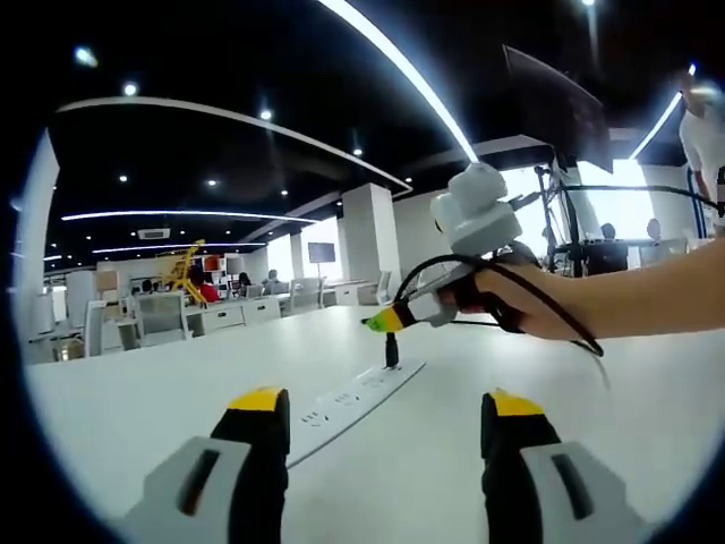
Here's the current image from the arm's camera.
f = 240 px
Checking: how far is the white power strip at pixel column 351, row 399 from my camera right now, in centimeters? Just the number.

21.5

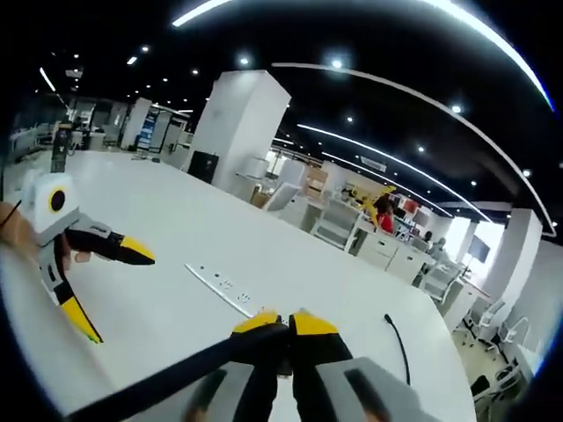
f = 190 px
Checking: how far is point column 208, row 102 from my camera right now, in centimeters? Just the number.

264.7

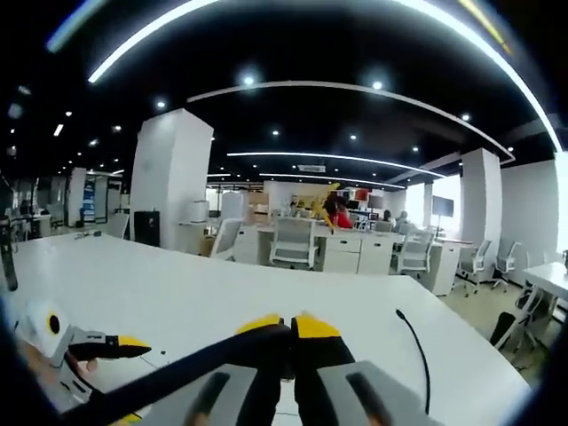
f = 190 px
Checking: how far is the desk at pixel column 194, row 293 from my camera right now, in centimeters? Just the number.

47.4

